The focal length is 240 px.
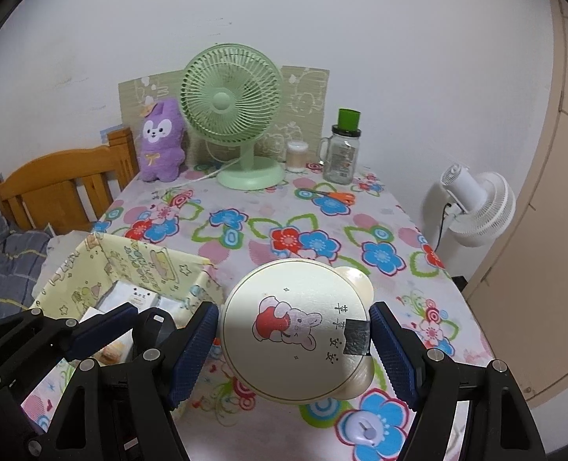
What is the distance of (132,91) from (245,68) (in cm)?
40.5

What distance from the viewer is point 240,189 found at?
542 millimetres

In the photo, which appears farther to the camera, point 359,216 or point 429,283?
point 359,216

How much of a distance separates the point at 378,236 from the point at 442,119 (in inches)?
21.46

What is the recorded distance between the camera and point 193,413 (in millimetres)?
184

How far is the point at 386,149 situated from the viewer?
2.249 feet

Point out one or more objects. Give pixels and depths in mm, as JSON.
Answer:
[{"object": "cartoon bear", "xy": [295, 327], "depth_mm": 106}]

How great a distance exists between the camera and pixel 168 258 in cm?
23.7

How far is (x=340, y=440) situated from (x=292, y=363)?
0.172 meters

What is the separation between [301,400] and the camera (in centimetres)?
8.9

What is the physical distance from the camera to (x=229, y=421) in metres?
0.183

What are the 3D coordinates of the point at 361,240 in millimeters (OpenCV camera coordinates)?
(139, 18, 418)

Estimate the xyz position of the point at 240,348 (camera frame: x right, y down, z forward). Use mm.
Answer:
(-21, 55, 102)

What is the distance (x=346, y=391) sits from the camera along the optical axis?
0.091m

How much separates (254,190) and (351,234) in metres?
0.239

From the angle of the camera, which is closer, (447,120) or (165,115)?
(165,115)

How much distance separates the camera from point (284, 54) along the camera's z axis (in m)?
0.505

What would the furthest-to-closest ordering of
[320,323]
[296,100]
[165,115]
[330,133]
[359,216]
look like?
[330,133] > [296,100] > [165,115] > [359,216] > [320,323]
